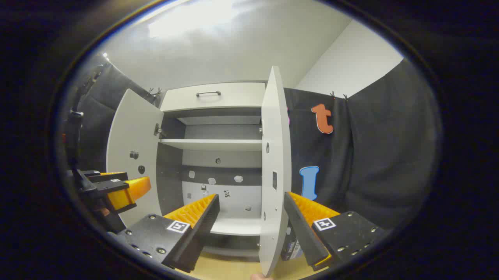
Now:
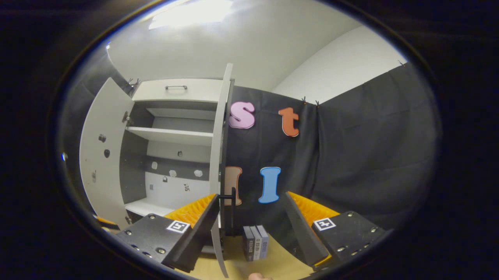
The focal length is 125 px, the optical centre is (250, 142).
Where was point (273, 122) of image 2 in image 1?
[308, 121]
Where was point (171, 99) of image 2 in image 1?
[205, 107]
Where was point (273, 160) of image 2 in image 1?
[311, 159]
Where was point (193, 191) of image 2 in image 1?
[234, 197]
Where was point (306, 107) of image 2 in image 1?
[336, 102]
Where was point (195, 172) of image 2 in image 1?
[236, 177]
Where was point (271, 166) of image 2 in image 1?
[309, 165]
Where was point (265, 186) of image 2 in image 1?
[304, 186]
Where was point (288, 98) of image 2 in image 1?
[318, 94]
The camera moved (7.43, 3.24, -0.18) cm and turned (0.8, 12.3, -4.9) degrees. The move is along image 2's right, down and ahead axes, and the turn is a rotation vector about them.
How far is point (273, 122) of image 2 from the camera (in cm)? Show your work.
Match in image 1: (308, 121)
Lens distortion: too large to triangulate
Depth ~ 89.6 cm
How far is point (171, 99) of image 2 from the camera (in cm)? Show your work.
Match in image 1: (205, 107)
Lens distortion: too large to triangulate
Depth ~ 45.5 cm
